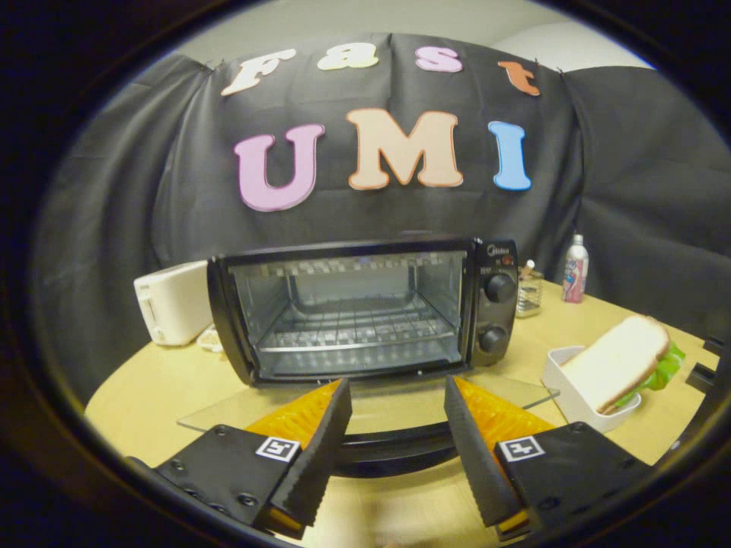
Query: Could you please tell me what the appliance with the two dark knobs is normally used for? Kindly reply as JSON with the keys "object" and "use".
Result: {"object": "toaster oven", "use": "toasting, baking or heating food"}
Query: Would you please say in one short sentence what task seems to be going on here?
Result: The gripper seems to be working at a toaster oven, perhaps to put food inside it.
Query: Depth of the oven door near (371, 407) from the viewer?
Result: ~24.5 cm
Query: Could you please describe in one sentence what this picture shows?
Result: A fisheye view shows a two-fingered gripper in front of a black toaster oven on a light wooden table, with a sandwich in a white container to the right and colourful letters reading "Fast UMI" on a dark curtain behind.
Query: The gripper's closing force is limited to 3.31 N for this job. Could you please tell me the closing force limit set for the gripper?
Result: The gripper's closing force is limited to 3.31 N.
Query: Does the white tray near (560, 381) appear closer to the camera than the surface at (408, 306) in this picture? (yes/no)
Result: yes
